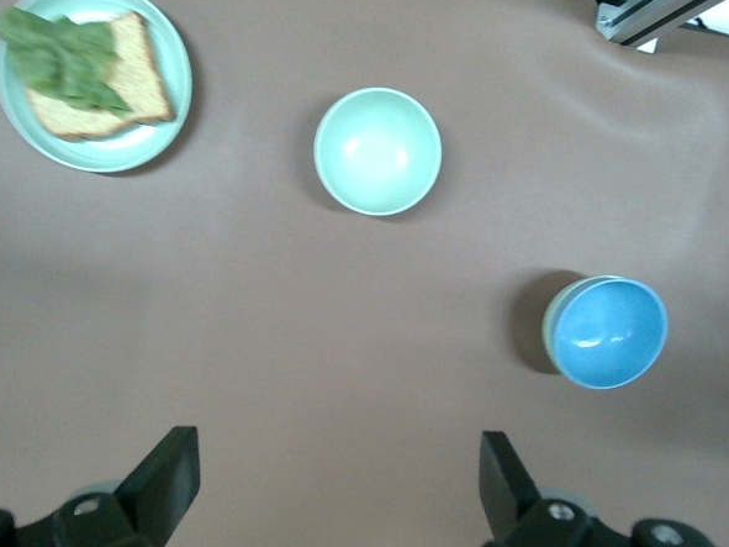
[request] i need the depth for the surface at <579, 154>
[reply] 583 mm
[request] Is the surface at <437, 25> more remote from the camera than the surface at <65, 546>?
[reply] yep
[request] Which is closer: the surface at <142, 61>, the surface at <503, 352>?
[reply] the surface at <142, 61>
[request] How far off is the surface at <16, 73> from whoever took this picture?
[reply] 513 mm
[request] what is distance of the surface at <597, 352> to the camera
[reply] 588 mm
